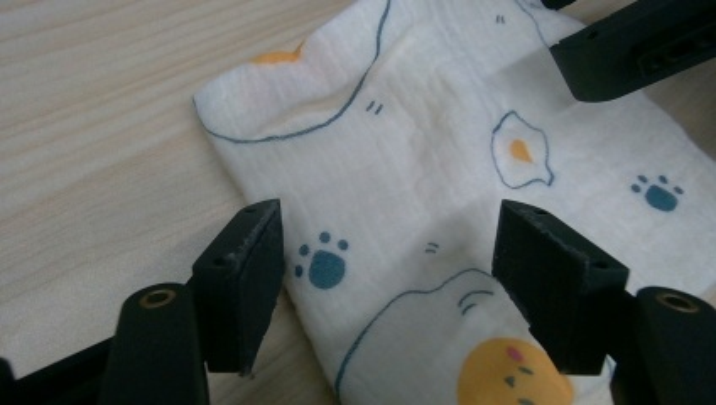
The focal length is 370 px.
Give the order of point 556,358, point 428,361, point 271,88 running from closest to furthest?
1. point 556,358
2. point 428,361
3. point 271,88

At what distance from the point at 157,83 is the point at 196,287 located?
0.102 meters

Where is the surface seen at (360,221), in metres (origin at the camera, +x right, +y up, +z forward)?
(0.001, -0.006, 0.109)

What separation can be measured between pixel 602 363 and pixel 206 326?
73 mm

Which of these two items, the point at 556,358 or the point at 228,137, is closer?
the point at 556,358

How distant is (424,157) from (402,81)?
2.8cm

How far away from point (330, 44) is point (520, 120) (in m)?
0.073

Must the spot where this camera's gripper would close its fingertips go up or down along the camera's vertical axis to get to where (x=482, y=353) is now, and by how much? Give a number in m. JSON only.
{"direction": "down", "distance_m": 0.035}

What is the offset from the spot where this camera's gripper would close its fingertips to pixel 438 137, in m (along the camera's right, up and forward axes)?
(0.017, 0.029, 0.008)

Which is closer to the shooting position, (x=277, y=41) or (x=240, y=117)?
(x=240, y=117)

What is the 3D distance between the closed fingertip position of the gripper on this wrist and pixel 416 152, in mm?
27

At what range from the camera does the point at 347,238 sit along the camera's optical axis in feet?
0.350

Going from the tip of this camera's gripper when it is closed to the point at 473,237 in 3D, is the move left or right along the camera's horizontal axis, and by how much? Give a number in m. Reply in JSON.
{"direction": "right", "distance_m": 0.026}

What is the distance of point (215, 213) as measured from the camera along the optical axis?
11.8 centimetres

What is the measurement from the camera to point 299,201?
4.30 inches

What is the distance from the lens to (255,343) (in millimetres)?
70

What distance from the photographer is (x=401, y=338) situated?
0.100 meters

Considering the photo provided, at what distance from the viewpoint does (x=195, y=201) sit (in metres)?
0.119

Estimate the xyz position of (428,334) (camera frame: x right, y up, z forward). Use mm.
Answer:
(19, -37, 102)

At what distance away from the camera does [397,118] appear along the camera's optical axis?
124mm

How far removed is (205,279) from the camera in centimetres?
6.2

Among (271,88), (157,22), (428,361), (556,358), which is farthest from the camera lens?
(157,22)

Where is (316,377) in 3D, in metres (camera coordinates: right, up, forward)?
(-0.012, -0.050, 0.105)

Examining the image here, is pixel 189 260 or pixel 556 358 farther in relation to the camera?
pixel 189 260

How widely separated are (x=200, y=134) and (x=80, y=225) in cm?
4.6

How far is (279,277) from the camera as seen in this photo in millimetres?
99

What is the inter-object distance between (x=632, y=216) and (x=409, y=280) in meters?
0.082
